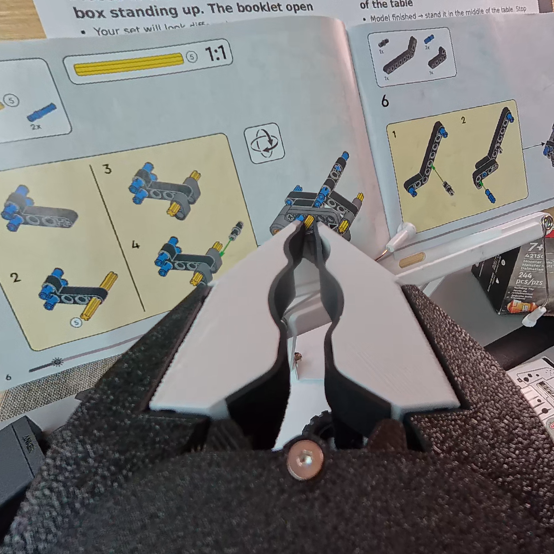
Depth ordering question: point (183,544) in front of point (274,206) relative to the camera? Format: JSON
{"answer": true}
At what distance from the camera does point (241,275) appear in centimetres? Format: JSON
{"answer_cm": 10.3}
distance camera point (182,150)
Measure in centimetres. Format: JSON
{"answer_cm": 13.3}
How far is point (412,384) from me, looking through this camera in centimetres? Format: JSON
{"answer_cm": 6.6}
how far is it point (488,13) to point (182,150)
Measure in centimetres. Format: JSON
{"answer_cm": 20.9}
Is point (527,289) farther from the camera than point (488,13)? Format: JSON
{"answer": true}
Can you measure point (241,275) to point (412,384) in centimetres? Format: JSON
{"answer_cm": 5.9}
